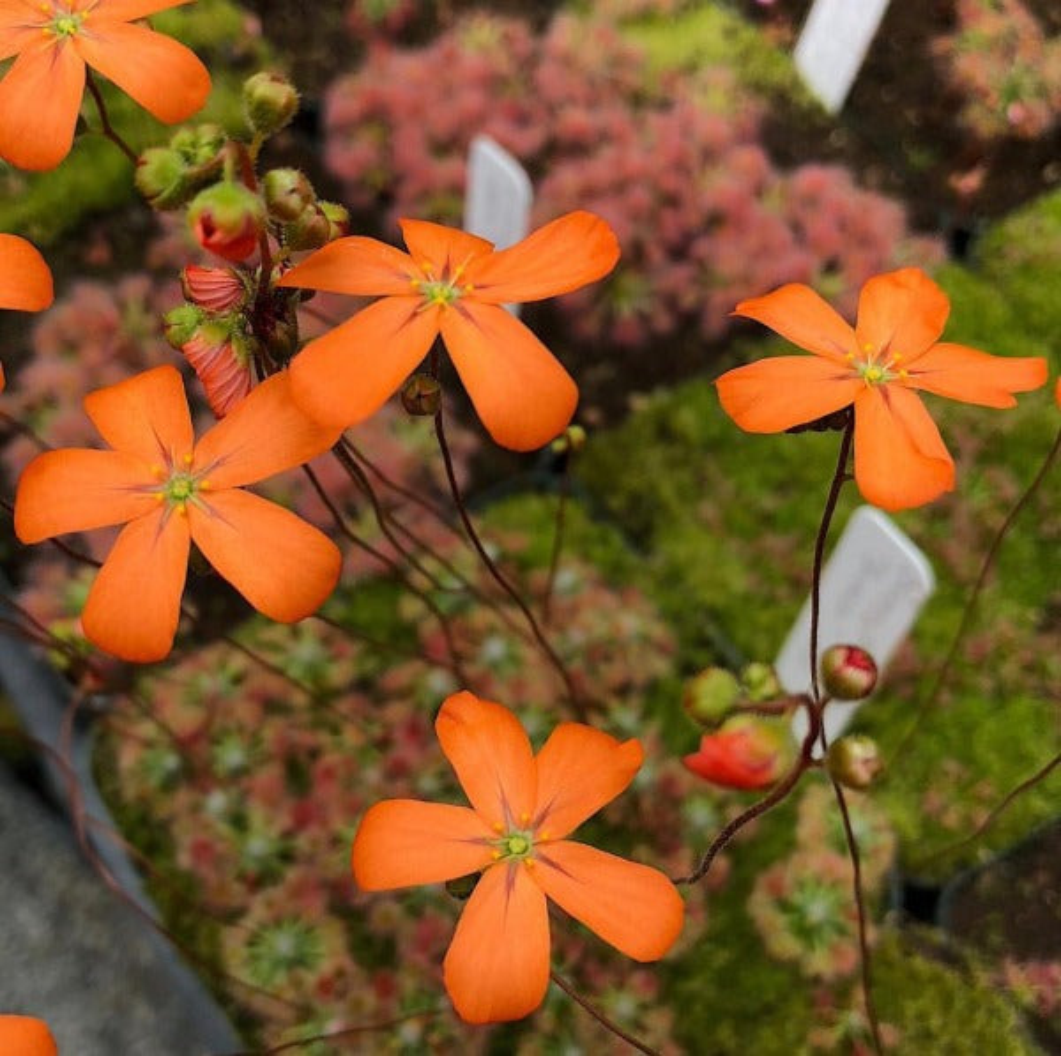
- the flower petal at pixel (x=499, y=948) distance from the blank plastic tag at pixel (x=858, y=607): 3 inches
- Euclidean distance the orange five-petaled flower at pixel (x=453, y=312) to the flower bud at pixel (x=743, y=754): 2 inches
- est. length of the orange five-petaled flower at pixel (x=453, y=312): 1 inch
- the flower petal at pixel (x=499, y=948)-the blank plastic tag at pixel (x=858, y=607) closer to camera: the flower petal
